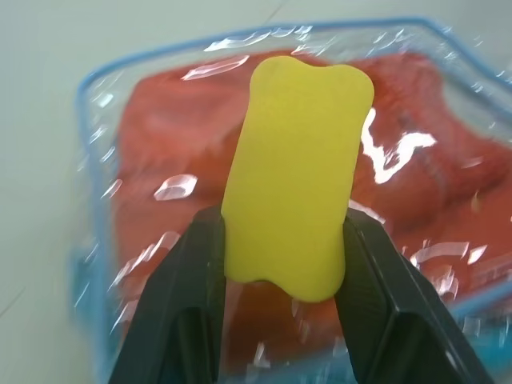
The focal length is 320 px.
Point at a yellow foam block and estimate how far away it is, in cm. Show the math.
Location: (298, 175)
Opposite edges: (231, 167), (351, 187)
Span in the image = sqrt((351 - 231)^2 + (187 - 167)^2) = 122 px
True span: about 3.5 cm
Depth = focal length * true span / span in the image = 320 * 3.5 / 122 = 9.2 cm
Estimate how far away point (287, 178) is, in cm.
8.7
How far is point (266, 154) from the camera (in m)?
0.09
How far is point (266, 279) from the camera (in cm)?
8.2
